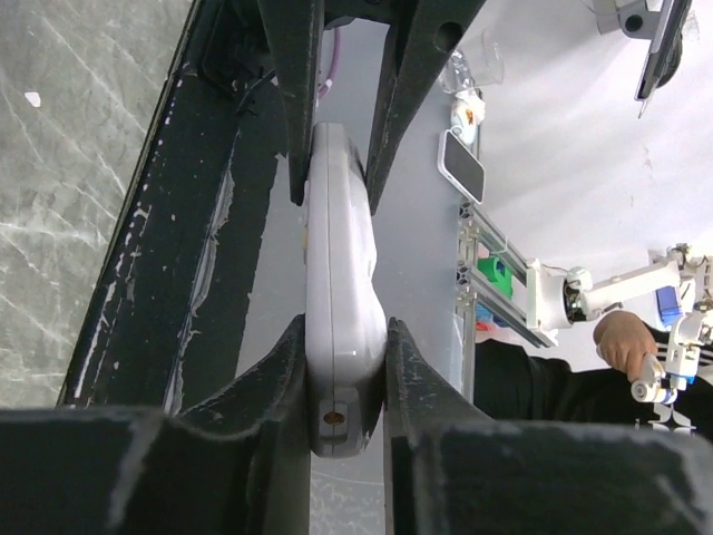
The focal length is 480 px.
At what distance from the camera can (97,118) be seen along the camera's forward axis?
1.125ft

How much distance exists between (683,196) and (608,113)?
639 millimetres

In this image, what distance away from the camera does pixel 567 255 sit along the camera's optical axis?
2.15 m

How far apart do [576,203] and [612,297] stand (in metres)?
0.82

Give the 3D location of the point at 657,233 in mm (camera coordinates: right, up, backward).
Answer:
(1238, 140, -1916)

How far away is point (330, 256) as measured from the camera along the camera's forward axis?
0.13m

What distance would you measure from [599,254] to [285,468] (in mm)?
2323

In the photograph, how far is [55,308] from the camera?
1.002 feet

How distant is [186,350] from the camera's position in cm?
36.6

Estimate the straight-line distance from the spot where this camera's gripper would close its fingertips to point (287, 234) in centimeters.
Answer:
33.2

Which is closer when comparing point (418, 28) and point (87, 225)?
point (418, 28)

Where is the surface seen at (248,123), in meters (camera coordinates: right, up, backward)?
(-0.099, 0.134, -0.450)

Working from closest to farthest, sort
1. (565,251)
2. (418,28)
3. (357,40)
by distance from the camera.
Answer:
(418,28) < (357,40) < (565,251)

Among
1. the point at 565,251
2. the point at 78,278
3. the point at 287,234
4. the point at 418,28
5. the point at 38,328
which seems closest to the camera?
the point at 418,28

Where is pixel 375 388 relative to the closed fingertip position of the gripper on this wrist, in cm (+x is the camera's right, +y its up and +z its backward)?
(0.5, -1.0, 3.8)

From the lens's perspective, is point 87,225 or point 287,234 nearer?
point 87,225

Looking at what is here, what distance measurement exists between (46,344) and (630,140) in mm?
1471

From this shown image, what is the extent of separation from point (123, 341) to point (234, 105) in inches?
9.08

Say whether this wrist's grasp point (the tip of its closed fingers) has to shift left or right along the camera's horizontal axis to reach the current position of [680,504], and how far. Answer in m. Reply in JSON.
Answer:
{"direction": "right", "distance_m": 0.022}

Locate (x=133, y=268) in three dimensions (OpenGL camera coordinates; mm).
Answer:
(-159, 0, -348)

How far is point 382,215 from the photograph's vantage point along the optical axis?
0.61 metres

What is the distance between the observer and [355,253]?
0.13 meters

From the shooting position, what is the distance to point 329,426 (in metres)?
0.11

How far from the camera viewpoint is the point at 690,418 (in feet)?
2.73

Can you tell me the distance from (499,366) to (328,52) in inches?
26.28

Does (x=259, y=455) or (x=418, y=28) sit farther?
(x=418, y=28)

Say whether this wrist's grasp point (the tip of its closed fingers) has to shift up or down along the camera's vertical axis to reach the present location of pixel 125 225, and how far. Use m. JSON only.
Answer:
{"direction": "up", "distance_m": 0.048}
